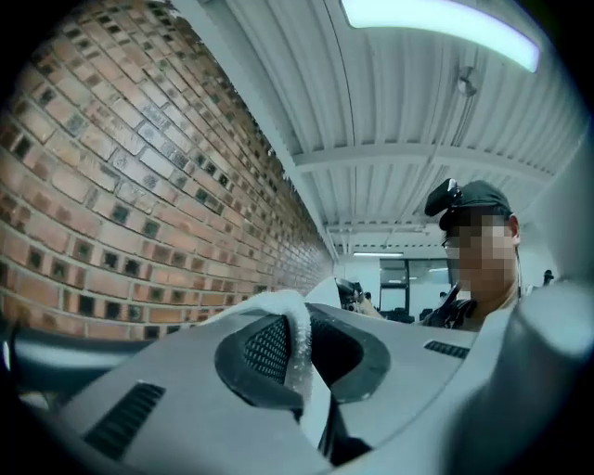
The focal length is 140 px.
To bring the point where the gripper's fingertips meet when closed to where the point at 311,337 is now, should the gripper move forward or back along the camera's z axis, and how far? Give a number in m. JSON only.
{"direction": "back", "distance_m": 0.019}

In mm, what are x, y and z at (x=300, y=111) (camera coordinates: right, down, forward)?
(44, -1077, 983)

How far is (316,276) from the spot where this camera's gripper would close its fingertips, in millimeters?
2100

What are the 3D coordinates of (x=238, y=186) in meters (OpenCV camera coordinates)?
(-0.274, -0.235, 0.628)

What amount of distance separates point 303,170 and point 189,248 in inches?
51.81

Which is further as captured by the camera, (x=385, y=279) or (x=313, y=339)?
(x=385, y=279)

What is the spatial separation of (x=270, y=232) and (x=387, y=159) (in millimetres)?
1250

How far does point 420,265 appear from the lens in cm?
340.8

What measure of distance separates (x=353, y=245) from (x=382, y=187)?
7.736 feet

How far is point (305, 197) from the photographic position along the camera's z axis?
1.60 metres

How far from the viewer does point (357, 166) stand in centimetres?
145.5

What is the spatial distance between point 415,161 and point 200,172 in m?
1.66

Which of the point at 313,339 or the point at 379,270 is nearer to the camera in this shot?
the point at 313,339

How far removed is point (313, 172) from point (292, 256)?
1.10 m

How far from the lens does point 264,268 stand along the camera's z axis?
0.83 m

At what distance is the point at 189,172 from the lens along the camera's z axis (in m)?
0.40

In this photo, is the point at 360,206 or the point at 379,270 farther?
the point at 379,270

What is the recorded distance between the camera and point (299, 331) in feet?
0.30

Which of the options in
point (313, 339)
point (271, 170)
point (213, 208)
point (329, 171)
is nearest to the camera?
point (313, 339)

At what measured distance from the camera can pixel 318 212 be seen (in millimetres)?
2584

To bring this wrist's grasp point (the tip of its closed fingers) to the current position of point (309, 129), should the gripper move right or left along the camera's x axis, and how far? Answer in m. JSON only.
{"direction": "right", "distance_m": 0.128}

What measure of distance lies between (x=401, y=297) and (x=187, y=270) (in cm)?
480.7

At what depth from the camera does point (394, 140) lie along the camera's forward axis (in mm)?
1040

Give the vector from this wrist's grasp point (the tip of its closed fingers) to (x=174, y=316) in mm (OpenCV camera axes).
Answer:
(-398, 211, 224)

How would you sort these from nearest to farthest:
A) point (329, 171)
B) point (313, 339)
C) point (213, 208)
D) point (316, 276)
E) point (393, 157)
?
1. point (313, 339)
2. point (213, 208)
3. point (393, 157)
4. point (329, 171)
5. point (316, 276)

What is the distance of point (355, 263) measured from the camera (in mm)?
3783

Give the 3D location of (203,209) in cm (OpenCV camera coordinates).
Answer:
(-34.1, -9.9, 46.7)
